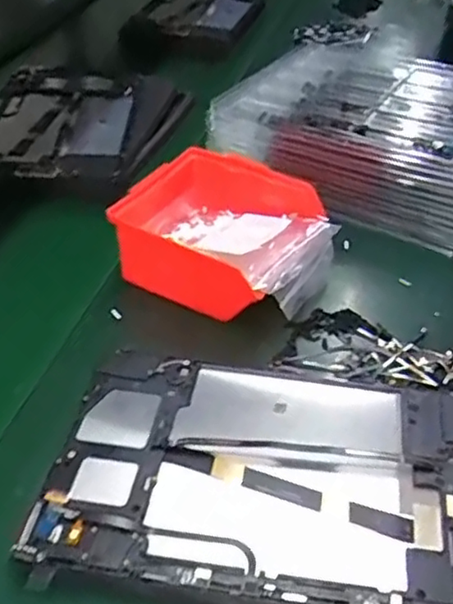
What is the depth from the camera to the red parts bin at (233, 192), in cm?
52.7
